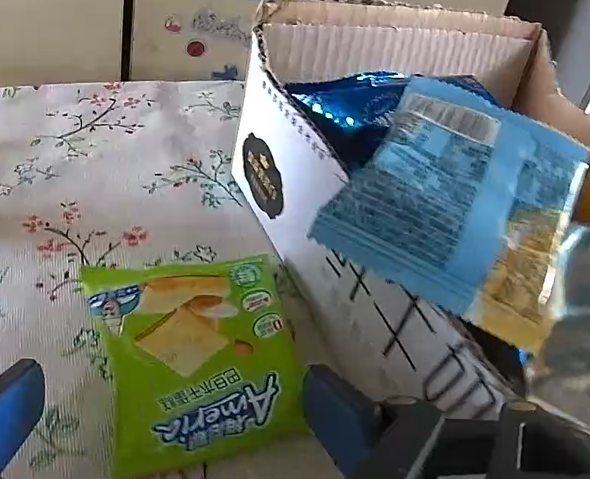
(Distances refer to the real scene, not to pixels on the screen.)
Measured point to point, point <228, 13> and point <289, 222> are 17 cm apart.
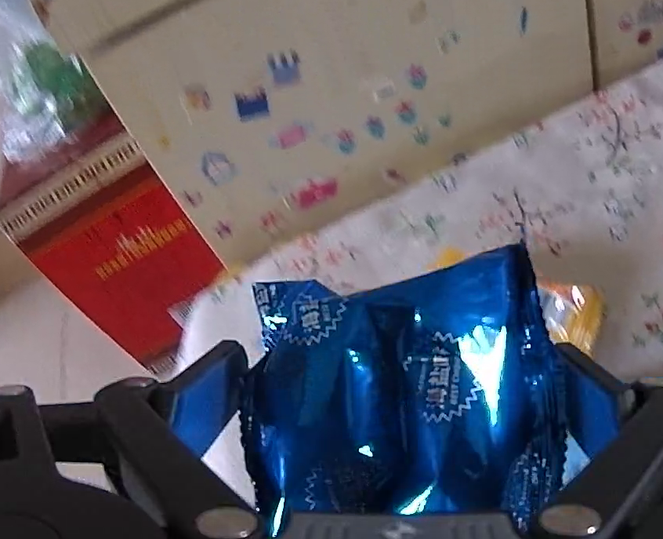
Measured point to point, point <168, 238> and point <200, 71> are 31 cm apart.
